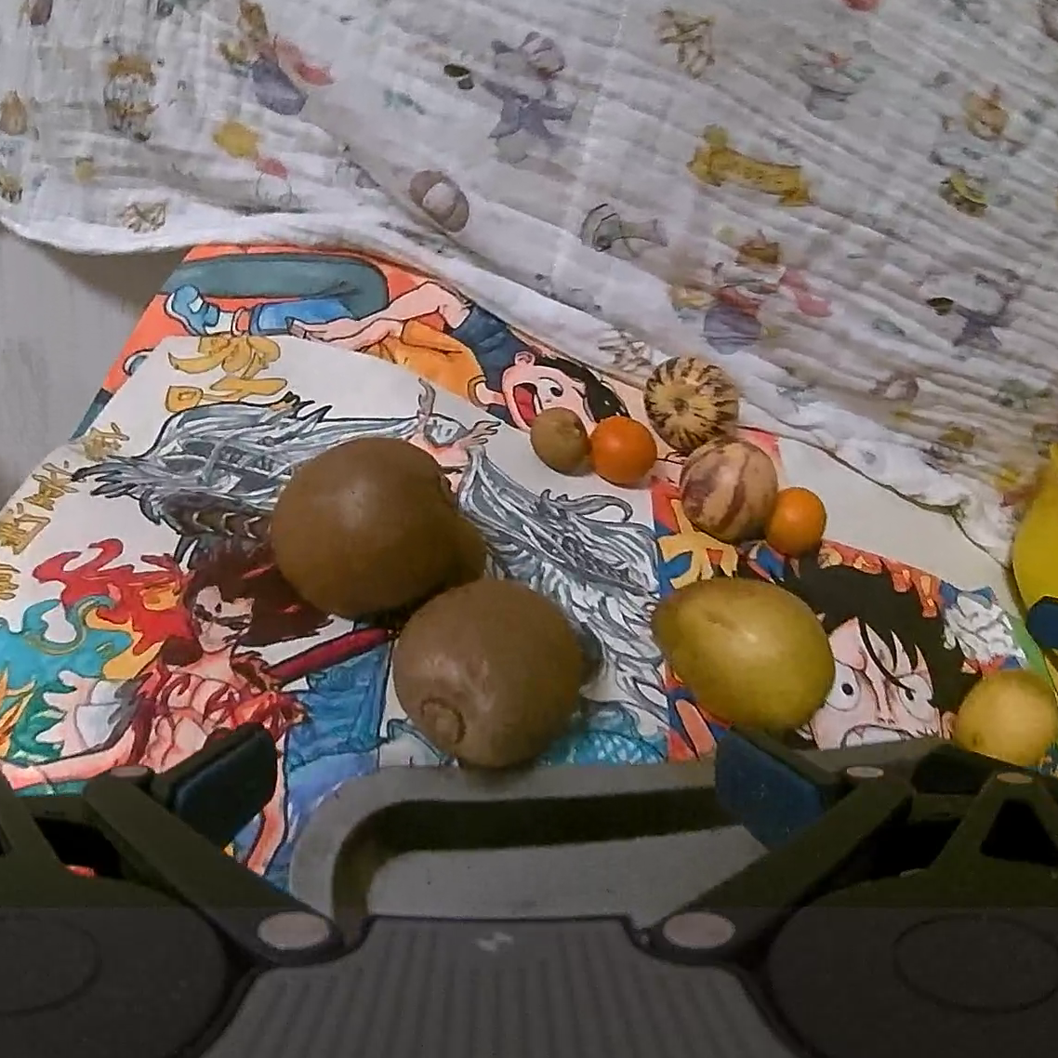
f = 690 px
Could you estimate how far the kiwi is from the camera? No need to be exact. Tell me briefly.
Maybe 19 centimeters.
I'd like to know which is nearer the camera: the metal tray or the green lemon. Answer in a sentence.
The metal tray is closest.
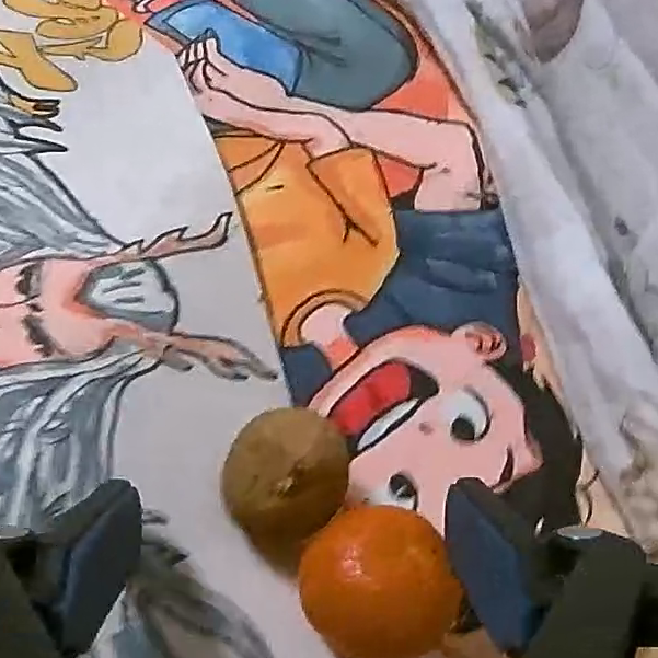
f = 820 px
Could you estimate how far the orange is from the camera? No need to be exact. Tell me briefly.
Maybe 16 centimeters.
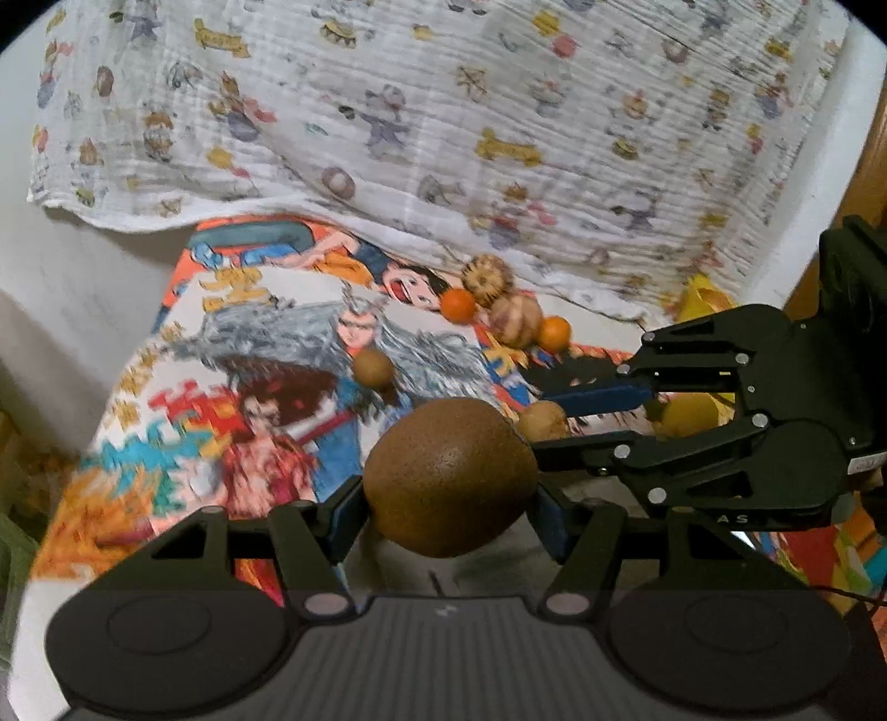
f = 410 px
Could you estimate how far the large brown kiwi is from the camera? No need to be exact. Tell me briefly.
Maybe 13 centimeters.
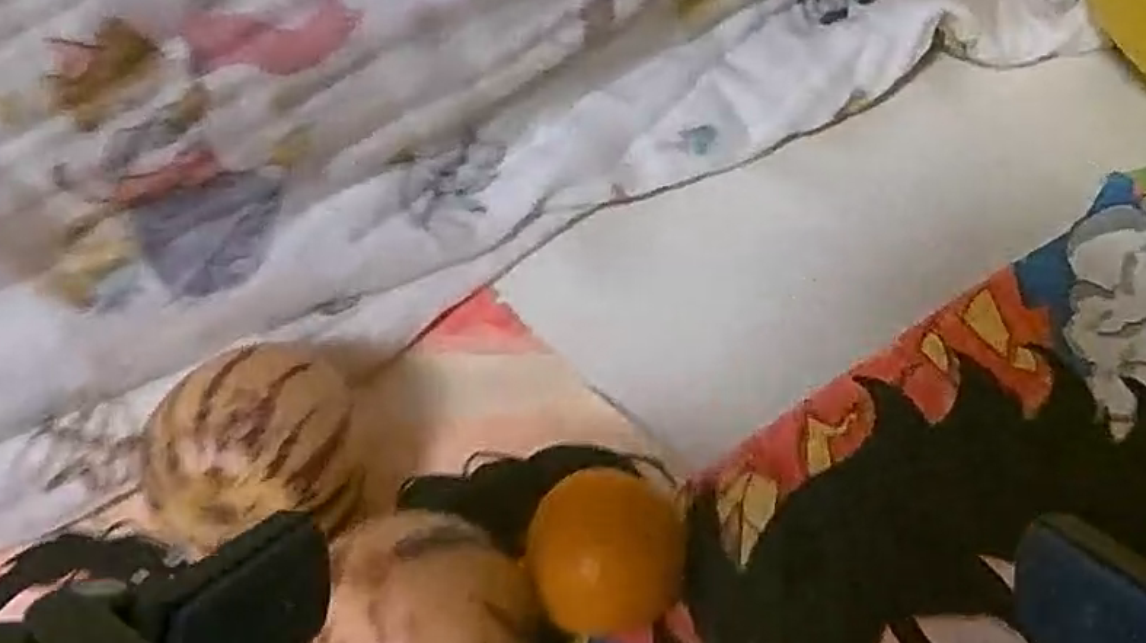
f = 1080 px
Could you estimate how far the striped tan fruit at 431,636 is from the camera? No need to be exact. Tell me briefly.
Maybe 19 centimeters.
